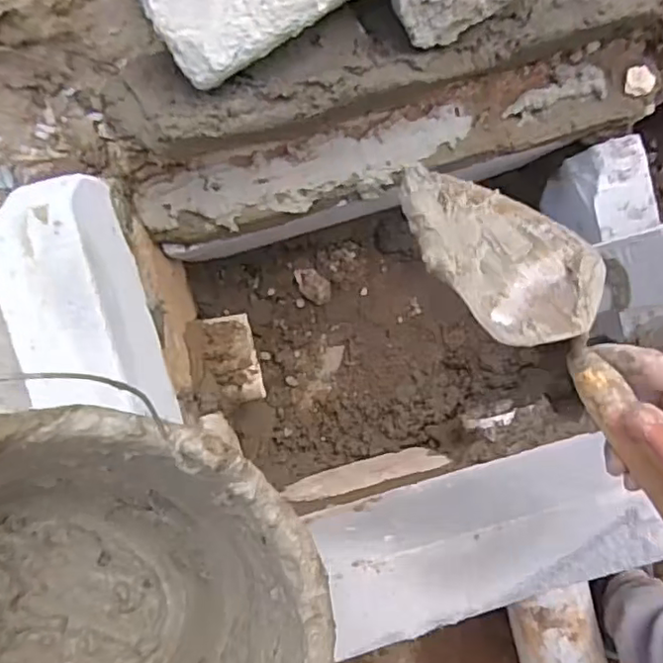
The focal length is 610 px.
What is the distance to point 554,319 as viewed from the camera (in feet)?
1.24

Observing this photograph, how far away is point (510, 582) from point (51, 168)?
60.0cm

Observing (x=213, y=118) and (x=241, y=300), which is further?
(x=241, y=300)

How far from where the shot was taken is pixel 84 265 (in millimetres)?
498

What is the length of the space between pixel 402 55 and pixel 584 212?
0.30 meters

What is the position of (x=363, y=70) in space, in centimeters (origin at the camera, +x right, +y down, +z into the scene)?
(3.4, -26.6, 64.1)

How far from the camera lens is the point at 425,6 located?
0.60 meters

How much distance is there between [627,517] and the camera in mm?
498

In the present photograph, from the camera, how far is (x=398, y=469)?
809 mm

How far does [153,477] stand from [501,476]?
14.65 inches

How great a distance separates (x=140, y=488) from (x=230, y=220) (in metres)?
0.39

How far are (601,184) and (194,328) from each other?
52.6 centimetres

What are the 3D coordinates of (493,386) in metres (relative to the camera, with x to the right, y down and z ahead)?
(0.257, 0.088, 0.946)

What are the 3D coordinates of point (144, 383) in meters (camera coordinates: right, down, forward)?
(-0.161, 0.046, 0.537)

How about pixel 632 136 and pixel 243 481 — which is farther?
pixel 632 136

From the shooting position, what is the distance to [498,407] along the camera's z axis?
863 mm

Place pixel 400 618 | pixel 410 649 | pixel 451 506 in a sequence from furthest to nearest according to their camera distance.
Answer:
pixel 410 649, pixel 451 506, pixel 400 618

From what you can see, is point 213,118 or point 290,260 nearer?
point 213,118

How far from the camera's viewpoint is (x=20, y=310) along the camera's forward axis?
19.48 inches

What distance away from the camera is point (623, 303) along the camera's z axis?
0.61m

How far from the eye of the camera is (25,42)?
2.068 ft

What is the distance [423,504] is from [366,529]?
6.6 centimetres

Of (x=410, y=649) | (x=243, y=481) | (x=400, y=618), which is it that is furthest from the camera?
(x=410, y=649)
